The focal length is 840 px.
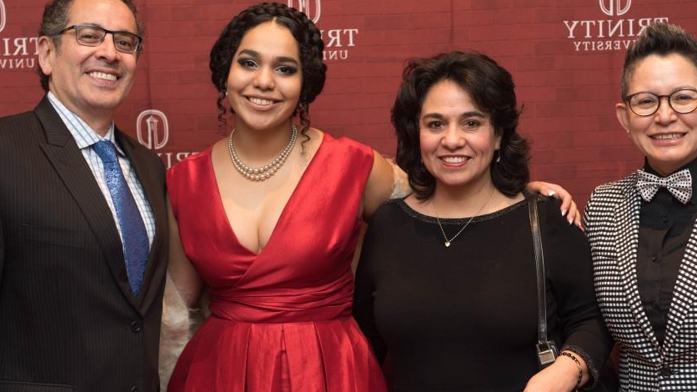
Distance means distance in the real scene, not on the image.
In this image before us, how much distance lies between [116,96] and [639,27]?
5.23 feet

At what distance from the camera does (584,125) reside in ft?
8.42

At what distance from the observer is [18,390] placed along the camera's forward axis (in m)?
1.61

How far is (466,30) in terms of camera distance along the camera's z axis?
2.56m

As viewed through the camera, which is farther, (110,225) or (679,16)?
(679,16)

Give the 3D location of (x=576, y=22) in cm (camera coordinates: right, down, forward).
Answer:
(69, -53, 256)

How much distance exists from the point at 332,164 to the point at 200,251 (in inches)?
14.7

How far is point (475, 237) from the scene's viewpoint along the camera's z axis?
1.89 m

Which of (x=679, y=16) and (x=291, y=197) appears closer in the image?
(x=291, y=197)

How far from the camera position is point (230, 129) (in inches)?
101

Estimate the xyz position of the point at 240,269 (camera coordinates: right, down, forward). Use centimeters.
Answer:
(-25, 17, 191)

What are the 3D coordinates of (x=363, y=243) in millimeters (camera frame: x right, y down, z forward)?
(38, 116, 2054)

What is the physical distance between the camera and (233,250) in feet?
6.30

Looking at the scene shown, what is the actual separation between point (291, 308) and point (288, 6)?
1064 mm

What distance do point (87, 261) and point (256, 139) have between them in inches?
22.6

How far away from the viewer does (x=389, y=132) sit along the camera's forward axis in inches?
102

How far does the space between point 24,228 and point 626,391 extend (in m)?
1.30

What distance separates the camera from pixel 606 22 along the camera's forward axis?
255 cm

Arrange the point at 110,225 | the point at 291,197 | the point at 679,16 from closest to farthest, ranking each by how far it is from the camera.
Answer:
the point at 110,225
the point at 291,197
the point at 679,16

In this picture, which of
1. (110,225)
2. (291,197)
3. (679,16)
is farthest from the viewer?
(679,16)

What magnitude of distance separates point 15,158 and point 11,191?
0.07 meters

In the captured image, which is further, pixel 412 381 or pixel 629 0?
pixel 629 0

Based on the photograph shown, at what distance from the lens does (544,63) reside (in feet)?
8.42
